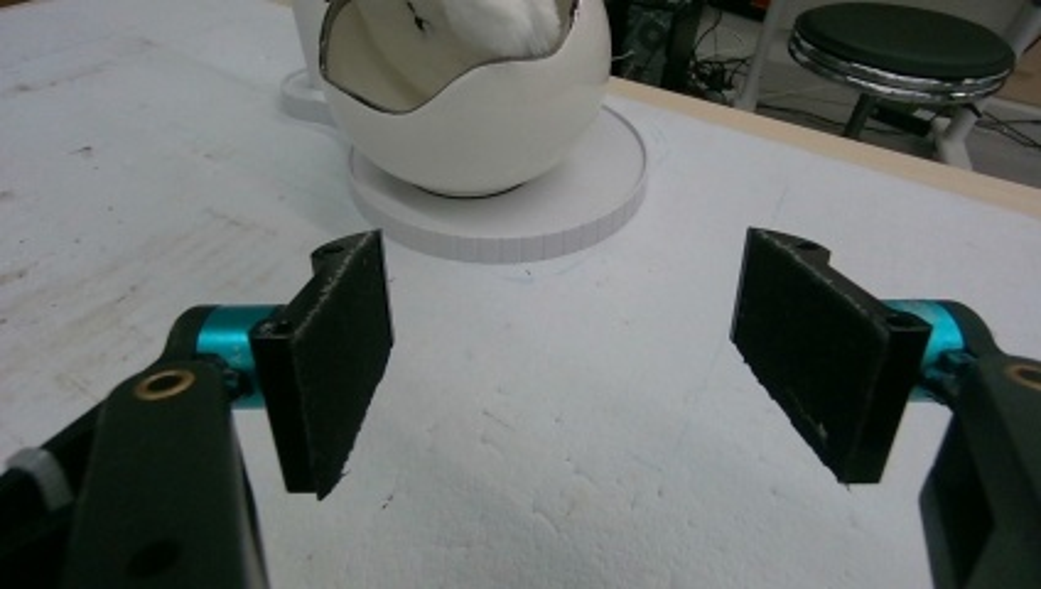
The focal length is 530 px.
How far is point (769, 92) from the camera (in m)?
1.878
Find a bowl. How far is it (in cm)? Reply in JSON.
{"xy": [465, 116], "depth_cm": 20.5}
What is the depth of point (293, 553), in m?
0.158
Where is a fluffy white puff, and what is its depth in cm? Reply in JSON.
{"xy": [511, 28], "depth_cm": 18.7}
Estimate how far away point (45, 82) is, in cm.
37.8
